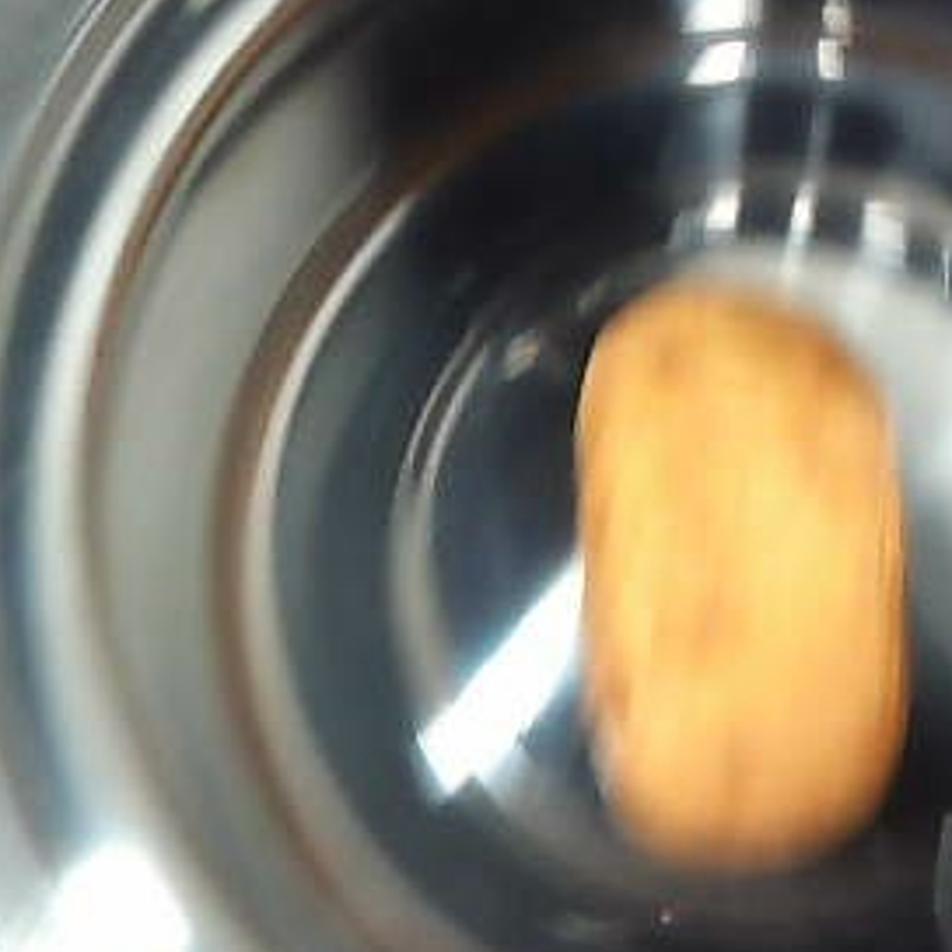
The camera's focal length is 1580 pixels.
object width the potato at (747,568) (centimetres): 5
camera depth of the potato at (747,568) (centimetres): 24
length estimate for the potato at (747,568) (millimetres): 94
